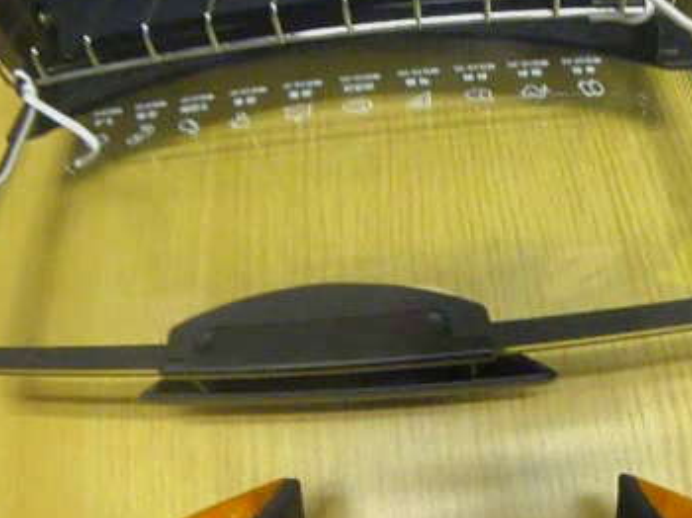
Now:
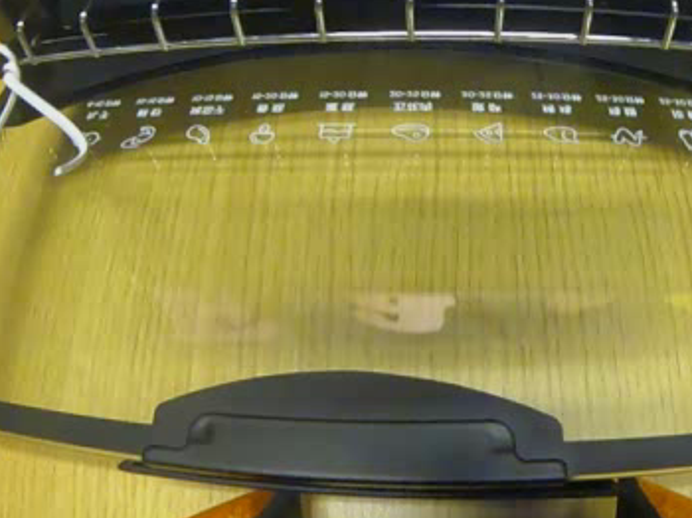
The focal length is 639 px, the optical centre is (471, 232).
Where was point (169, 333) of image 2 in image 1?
[174, 294]
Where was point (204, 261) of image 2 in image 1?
[201, 235]
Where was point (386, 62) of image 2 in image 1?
[336, 54]
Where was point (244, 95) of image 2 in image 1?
[222, 93]
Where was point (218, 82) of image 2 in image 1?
[201, 85]
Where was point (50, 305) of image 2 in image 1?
[71, 287]
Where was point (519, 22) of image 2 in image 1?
[437, 11]
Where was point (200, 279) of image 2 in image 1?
[199, 250]
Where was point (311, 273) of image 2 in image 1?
[291, 234]
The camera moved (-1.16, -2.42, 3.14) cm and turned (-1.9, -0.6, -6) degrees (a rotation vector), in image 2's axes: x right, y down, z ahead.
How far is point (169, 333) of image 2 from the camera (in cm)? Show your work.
In image 1: (174, 294)
Lens distortion: too large to triangulate
Depth ≈ 15.8 cm
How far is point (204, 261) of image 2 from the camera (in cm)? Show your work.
In image 1: (201, 235)
Lens distortion: too large to triangulate
Depth ≈ 17.1 cm
